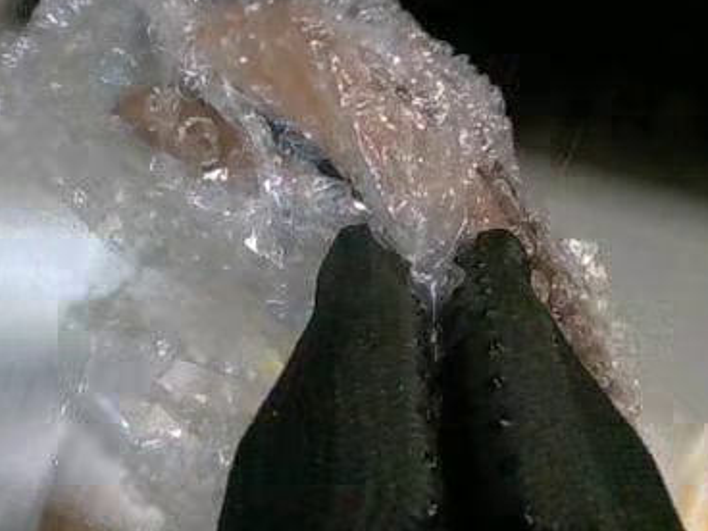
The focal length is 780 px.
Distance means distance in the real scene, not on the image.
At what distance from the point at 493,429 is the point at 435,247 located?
32 mm

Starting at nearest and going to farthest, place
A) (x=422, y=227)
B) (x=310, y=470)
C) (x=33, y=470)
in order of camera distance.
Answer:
(x=310, y=470) → (x=422, y=227) → (x=33, y=470)

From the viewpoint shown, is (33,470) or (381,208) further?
(33,470)

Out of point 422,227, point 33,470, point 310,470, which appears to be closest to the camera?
point 310,470

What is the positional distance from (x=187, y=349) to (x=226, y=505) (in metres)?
0.069

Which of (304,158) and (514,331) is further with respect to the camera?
(304,158)

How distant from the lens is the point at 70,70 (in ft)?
0.400

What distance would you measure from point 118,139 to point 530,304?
0.073m

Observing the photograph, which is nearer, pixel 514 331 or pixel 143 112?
pixel 514 331

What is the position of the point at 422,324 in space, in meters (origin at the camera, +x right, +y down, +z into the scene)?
(0.007, 0.006, 0.081)

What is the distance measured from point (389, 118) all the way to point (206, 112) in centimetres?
2.8

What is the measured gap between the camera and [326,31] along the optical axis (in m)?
0.111

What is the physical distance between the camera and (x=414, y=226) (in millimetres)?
95

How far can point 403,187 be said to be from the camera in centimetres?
9.8

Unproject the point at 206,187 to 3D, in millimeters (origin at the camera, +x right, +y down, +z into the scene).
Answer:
(-22, -12, 115)

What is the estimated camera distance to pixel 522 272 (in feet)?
0.284

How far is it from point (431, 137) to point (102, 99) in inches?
2.10

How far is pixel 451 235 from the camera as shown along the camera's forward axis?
0.095 meters

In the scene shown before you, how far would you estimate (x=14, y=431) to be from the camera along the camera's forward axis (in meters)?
0.300

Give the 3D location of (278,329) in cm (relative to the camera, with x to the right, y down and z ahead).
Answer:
(-1.2, 1.0, 12.0)

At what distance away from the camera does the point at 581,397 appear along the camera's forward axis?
0.067 metres

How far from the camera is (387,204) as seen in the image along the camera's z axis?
97mm

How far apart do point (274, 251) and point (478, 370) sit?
0.158 feet
